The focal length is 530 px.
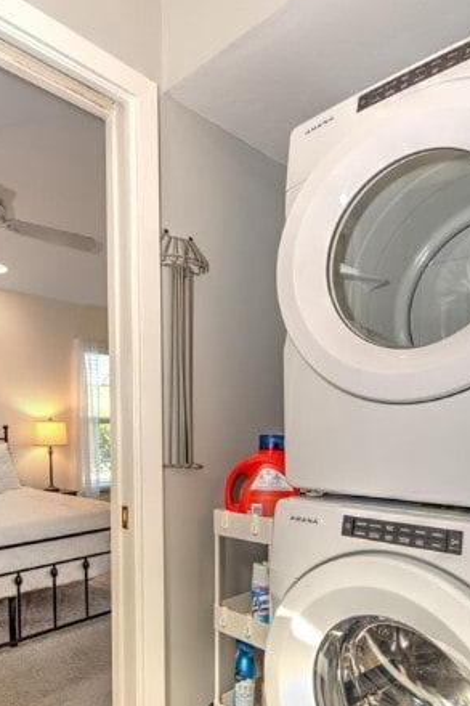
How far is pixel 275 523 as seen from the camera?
1146 millimetres

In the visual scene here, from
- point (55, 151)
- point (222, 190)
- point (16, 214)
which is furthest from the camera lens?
point (16, 214)

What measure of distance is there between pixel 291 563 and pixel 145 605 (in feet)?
1.65

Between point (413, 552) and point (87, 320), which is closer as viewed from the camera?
point (413, 552)

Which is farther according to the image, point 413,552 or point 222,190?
point 222,190

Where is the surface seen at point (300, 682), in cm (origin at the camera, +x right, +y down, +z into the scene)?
(14, 69, 104)

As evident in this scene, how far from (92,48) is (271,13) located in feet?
1.47

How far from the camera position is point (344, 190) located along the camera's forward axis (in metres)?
1.15

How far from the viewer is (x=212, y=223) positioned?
1.71 metres

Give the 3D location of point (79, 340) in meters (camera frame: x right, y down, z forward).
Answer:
(-1.61, -0.10, 5.58)

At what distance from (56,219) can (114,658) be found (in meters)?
3.09

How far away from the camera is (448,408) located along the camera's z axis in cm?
93

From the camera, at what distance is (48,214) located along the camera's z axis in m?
3.72

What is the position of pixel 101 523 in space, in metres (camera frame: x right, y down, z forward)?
(-0.81, 1.05, 3.16)

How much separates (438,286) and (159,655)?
1.19m

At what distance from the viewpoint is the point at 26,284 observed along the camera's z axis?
5088mm

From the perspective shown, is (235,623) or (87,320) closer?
(235,623)

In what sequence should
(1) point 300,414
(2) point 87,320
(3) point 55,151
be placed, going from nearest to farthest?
(1) point 300,414
(3) point 55,151
(2) point 87,320

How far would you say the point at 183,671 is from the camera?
57.4 inches

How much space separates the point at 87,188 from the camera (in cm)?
335

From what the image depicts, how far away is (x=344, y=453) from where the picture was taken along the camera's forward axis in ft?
3.55

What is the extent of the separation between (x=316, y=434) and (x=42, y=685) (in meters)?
2.00

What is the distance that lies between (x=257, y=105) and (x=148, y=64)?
1.12 feet
